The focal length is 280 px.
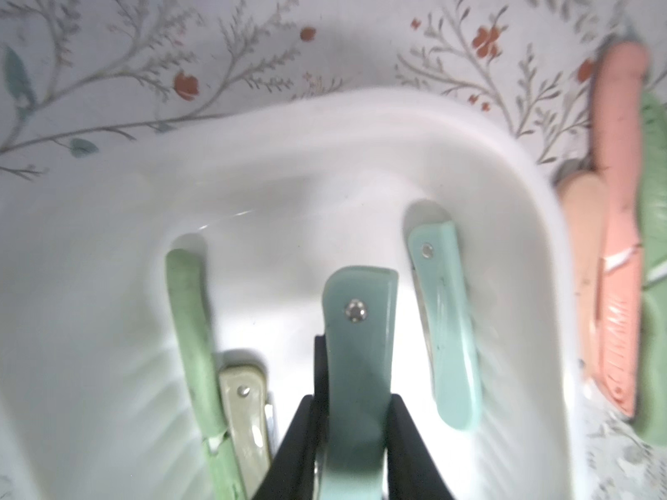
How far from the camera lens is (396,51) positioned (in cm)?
12.5

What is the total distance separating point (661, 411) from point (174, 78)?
292 mm

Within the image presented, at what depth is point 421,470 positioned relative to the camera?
63 mm

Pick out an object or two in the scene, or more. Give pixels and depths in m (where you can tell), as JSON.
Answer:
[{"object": "storage box", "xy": [79, 259]}, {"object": "paler teal folding knife", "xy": [442, 323], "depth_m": 0.134}, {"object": "green knife", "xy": [192, 330], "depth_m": 0.136}, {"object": "cream folding knife", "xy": [246, 415], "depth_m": 0.142}]

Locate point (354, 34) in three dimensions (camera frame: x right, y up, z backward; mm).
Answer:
(10, 90, -125)

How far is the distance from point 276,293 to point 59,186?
0.364ft

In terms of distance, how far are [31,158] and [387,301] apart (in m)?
0.173

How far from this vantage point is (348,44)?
4.95 inches

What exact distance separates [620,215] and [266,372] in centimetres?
18.8

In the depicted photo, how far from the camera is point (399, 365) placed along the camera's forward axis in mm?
146

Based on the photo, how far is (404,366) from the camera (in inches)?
5.73

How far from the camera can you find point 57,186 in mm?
139

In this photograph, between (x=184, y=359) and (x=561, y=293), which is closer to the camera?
(x=561, y=293)

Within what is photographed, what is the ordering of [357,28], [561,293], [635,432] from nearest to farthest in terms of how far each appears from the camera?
1. [561,293]
2. [357,28]
3. [635,432]

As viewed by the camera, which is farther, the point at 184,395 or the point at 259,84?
the point at 184,395

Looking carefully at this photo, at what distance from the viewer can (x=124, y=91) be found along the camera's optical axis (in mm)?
132

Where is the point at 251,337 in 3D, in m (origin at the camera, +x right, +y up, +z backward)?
(-0.041, -0.042, -0.146)

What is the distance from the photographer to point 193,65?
0.129m
